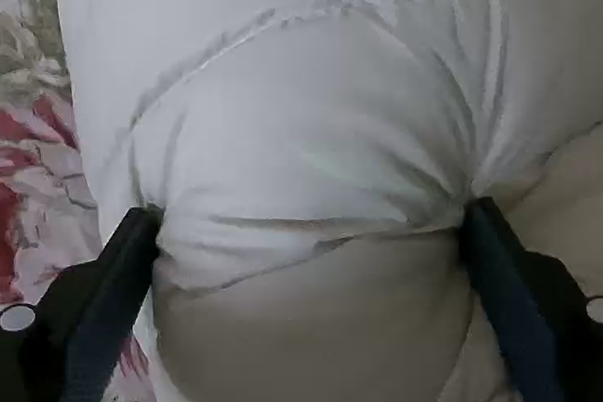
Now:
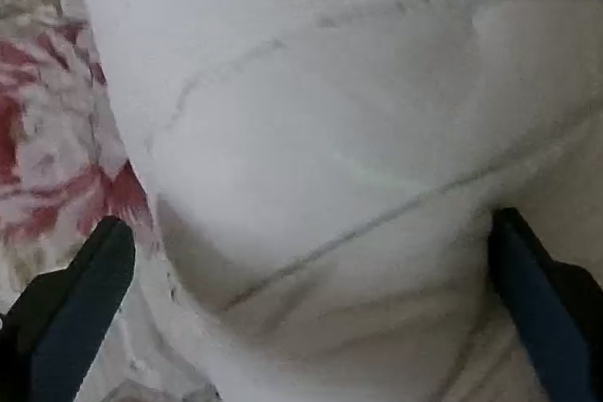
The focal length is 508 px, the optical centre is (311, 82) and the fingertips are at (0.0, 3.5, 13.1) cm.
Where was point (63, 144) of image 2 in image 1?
[71, 252]
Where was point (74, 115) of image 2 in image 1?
[82, 211]
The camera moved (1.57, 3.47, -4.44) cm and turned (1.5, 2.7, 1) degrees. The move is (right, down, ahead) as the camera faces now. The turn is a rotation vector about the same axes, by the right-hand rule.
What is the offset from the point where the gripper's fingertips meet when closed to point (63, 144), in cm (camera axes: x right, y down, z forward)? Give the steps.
In image 1: (71, 252)
Lens distortion: too large to triangulate
Depth by eye ≈ 18.3 cm
Right of the camera ≈ -9.8 cm
Down from the camera ≈ 2.5 cm
From the fingertips = (right, down, depth) - fingertips = (-9.8, 2.5, 18.3) - (0.0, 3.5, 13.1) = (-9.8, -1.0, 5.2) cm
Would closing now pinch that exact spot? no
